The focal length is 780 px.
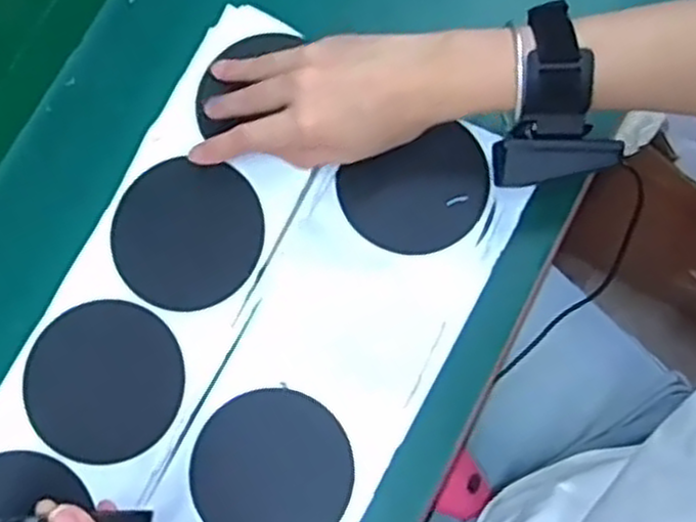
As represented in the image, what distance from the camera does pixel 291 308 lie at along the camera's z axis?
1.542ft

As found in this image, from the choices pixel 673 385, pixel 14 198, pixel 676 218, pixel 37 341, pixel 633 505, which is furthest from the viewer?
pixel 676 218

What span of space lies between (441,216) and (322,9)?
0.171 m

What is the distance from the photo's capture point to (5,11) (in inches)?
23.04

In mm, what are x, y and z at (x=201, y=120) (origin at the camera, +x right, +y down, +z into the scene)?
(-92, -89, 492)

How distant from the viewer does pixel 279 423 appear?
465 mm

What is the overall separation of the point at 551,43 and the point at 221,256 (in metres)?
0.225

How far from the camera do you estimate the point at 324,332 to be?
471 millimetres

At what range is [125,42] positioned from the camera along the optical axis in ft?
1.755

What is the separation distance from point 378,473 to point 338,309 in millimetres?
100

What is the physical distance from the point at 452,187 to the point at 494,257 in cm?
5.1

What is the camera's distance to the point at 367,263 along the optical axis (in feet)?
1.567

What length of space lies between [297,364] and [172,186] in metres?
0.134

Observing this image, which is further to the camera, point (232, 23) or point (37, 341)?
point (232, 23)

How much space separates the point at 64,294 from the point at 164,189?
8.7 cm

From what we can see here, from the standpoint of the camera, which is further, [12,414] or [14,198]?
[14,198]

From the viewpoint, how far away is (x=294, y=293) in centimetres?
47.1

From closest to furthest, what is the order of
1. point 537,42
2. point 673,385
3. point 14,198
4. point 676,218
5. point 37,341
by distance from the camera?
point 537,42 → point 37,341 → point 14,198 → point 673,385 → point 676,218

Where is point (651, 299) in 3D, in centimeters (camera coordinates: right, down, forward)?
(45.0, 5.7, 115.6)

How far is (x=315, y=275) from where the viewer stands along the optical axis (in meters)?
0.473

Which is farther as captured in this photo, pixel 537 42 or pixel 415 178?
pixel 415 178

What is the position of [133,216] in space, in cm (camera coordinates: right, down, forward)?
(-13.2, -2.7, 48.2)

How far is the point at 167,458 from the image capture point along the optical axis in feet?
1.496
